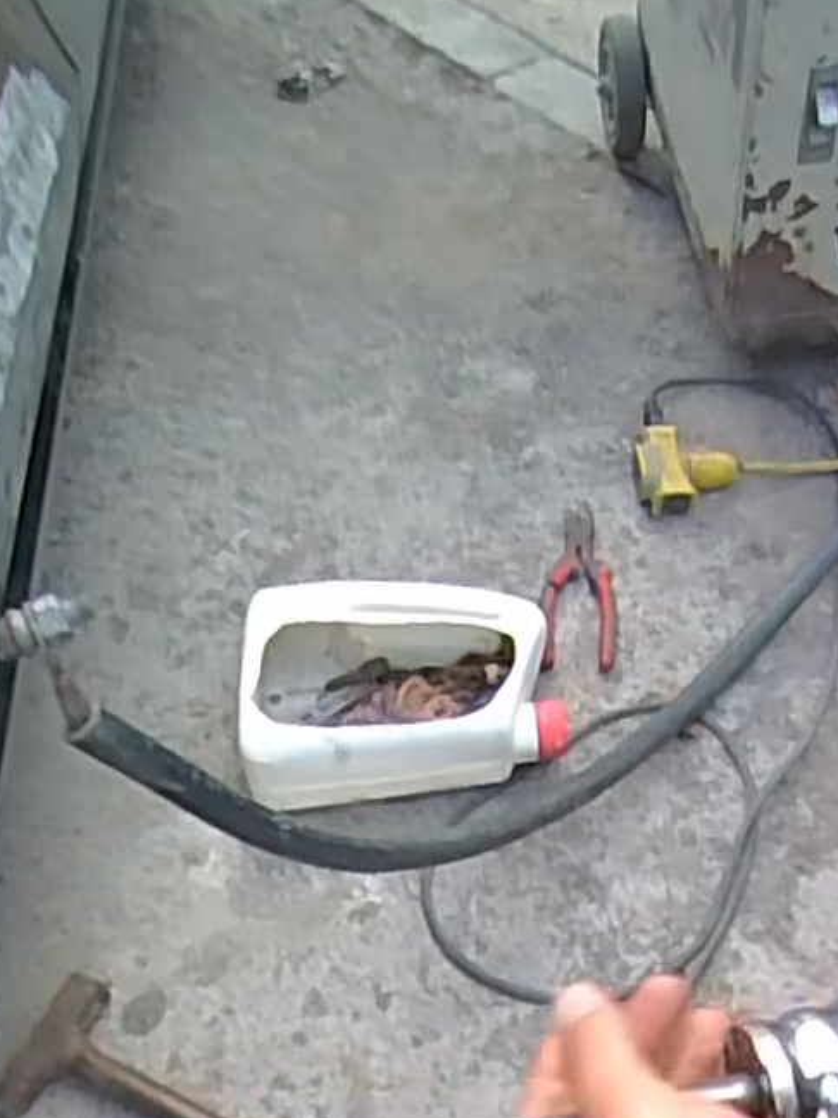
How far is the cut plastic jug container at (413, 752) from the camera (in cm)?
92.7
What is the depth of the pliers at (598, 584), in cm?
103.3
